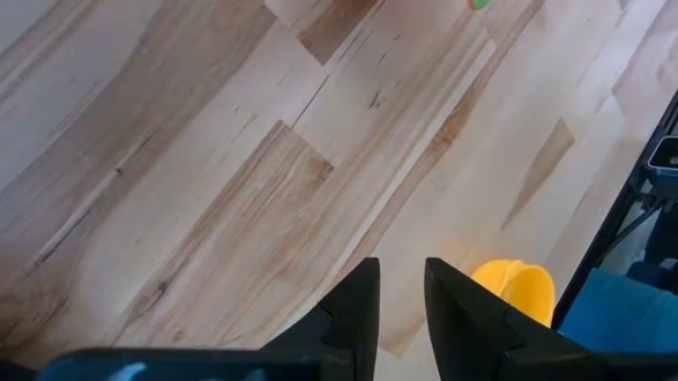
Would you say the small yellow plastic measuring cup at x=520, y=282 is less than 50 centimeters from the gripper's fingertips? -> yes
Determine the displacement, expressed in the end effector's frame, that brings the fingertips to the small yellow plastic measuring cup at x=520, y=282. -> right by 10.5 centimeters, then down by 9.6 centimeters, then forward by 15.8 centimeters
